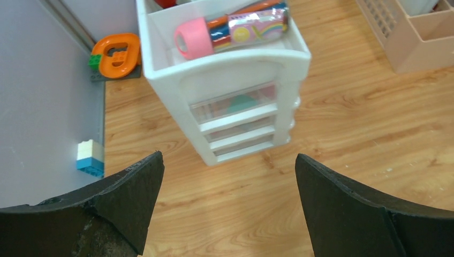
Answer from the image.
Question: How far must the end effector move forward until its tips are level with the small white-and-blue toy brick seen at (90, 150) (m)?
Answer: Roughly 0.186 m

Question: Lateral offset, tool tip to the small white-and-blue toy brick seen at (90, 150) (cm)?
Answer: 28.9 cm left

